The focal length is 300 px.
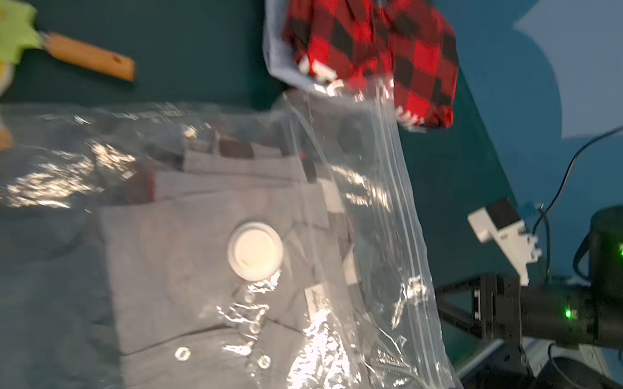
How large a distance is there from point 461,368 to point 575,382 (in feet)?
0.429

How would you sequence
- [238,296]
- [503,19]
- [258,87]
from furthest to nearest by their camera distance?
[503,19]
[258,87]
[238,296]

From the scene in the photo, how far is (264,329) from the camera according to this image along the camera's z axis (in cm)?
27.0

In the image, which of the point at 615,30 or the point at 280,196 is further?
the point at 615,30

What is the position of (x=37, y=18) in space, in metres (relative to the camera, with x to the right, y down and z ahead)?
(-0.302, -0.181, 0.325)

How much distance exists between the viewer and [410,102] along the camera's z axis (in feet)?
1.426

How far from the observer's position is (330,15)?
0.373 meters

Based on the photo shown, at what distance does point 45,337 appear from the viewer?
0.854 ft

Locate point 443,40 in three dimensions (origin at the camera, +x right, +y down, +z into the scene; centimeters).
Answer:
(19.8, -21.6, 47.7)

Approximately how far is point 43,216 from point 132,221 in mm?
84

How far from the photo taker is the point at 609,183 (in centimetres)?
50.9

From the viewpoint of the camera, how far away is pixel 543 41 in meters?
0.534

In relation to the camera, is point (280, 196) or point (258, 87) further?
point (258, 87)

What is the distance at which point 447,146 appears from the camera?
56.2 cm

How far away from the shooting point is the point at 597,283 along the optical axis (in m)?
0.294

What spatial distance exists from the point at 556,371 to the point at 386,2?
0.500m

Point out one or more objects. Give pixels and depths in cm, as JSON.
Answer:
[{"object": "round white valve", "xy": [255, 250], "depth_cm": 28.6}]

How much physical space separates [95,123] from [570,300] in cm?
50.9
